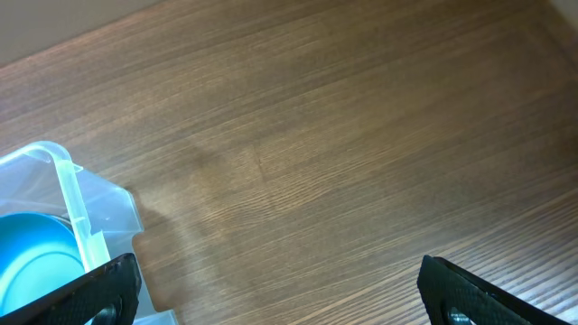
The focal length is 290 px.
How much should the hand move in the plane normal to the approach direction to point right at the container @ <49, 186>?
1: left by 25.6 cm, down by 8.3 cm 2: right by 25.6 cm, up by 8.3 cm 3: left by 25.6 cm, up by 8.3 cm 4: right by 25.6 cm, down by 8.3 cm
1

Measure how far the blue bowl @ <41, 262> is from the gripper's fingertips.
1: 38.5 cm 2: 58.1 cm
1

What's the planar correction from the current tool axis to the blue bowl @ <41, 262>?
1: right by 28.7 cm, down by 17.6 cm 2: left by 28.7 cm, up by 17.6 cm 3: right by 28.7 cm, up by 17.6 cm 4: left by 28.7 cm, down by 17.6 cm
4

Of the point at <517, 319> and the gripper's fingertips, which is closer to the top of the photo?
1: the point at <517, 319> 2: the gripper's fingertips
2

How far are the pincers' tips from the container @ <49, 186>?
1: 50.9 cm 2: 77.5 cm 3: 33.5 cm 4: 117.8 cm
3

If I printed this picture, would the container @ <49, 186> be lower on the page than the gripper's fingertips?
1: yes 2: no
2

